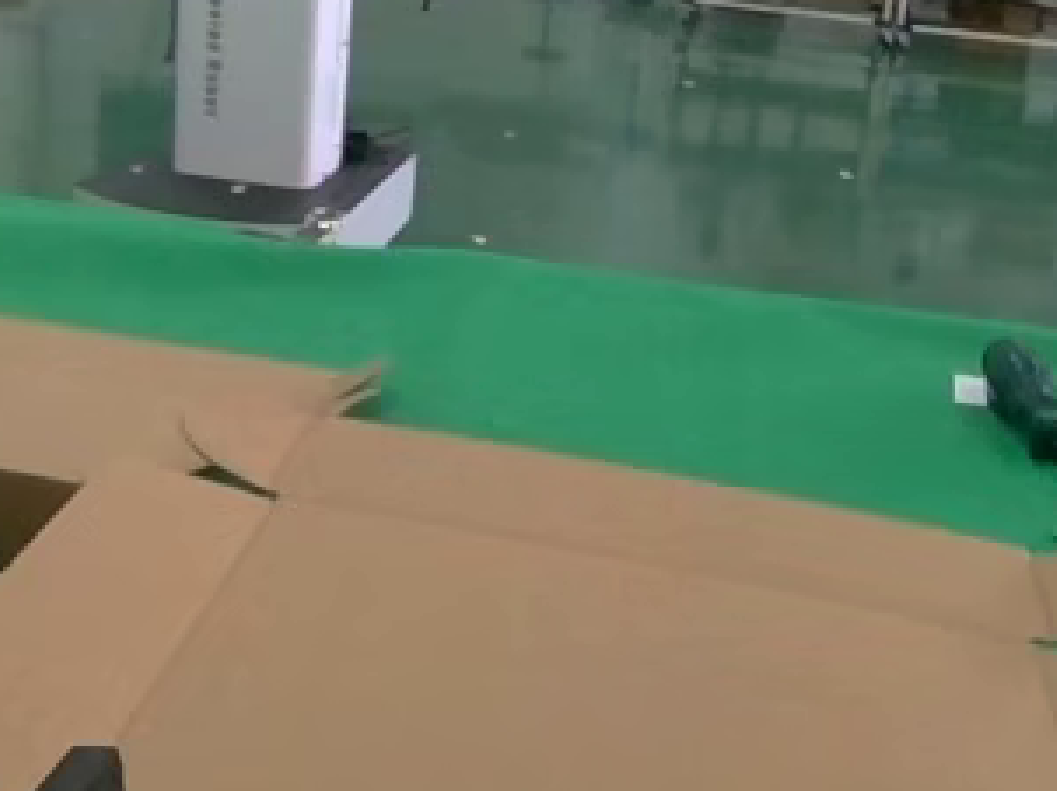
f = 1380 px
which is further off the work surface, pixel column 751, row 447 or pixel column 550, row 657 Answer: pixel column 550, row 657
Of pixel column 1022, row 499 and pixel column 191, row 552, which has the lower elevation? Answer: pixel column 1022, row 499
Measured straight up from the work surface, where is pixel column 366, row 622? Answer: 5.2 cm
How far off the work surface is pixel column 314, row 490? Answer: 5.6 cm
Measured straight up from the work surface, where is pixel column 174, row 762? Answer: 5.0 cm
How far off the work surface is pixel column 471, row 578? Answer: 5.4 cm
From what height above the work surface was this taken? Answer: 27.3 cm
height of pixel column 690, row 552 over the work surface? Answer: 5.5 cm
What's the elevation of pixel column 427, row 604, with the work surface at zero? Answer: 5.2 cm
